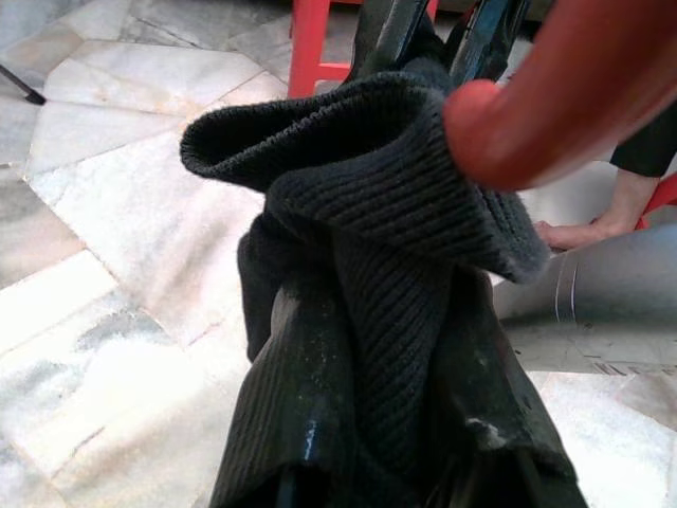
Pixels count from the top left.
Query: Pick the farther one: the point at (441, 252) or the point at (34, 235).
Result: The point at (34, 235)
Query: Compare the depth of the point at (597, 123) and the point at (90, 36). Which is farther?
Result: The point at (90, 36)
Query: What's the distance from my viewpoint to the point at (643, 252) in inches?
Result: 9.7 inches
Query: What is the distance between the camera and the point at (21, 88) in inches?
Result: 36.4 inches
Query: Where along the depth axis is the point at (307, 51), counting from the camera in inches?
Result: 38.7 inches
